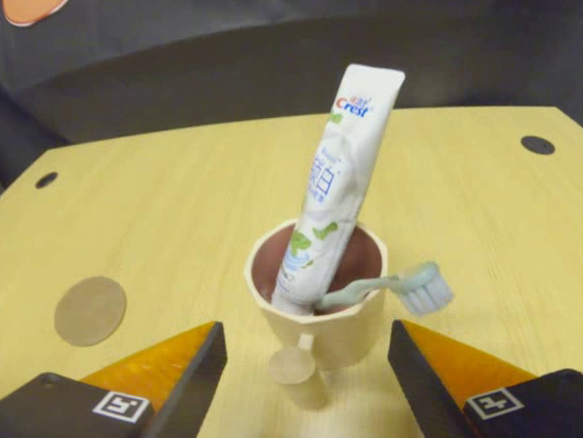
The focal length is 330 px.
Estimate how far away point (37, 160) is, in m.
0.576
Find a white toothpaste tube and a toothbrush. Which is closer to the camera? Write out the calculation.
White toothpaste tube: at (370, 84), depth ≈ 13.9 cm
Toothbrush: at (420, 287), depth ≈ 8.2 cm
Depths: 8.2 < 13.9
Closer to the camera: toothbrush
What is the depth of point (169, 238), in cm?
32.8
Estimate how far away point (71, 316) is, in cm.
24.5
